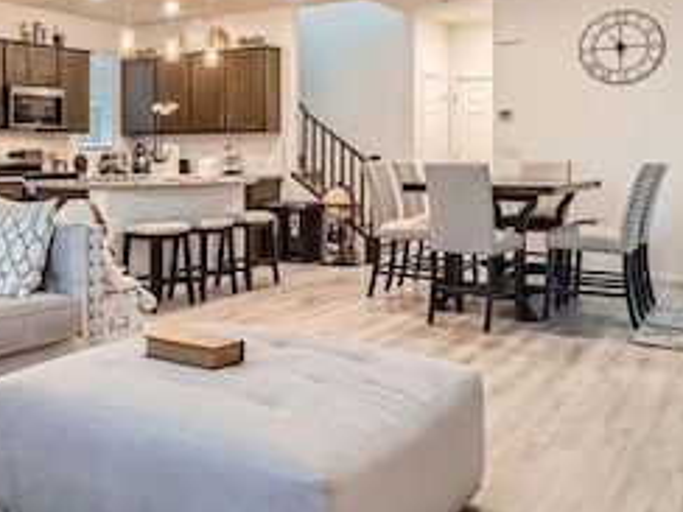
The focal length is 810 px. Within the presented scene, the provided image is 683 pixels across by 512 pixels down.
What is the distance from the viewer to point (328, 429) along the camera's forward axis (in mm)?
2097

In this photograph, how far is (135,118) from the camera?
888 centimetres

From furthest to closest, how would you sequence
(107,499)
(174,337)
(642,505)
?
(642,505) > (174,337) > (107,499)

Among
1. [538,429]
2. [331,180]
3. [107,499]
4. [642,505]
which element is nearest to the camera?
[107,499]

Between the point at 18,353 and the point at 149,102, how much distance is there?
19.6ft

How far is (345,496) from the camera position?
1928 millimetres

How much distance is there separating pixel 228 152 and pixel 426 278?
108 inches

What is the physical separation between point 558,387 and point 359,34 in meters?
6.26

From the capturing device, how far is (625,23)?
7542mm

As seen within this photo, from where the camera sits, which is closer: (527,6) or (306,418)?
(306,418)

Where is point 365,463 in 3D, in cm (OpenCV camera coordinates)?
(3, 47, 202)

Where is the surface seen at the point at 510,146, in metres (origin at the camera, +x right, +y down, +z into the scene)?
(1.48, -1.06, 8.09)

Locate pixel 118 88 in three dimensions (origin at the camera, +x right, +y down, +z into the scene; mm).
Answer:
(-2572, -1945, 8928)

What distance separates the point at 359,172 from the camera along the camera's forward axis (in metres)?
9.25

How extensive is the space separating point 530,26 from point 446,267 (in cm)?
315

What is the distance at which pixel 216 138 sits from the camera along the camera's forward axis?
8959 millimetres

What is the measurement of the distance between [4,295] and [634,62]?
6.03 metres

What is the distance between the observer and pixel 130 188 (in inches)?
214

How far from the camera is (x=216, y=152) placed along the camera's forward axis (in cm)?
891

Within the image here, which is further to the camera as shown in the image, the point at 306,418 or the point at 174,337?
the point at 174,337

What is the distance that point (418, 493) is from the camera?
232 centimetres

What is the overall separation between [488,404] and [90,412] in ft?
7.39
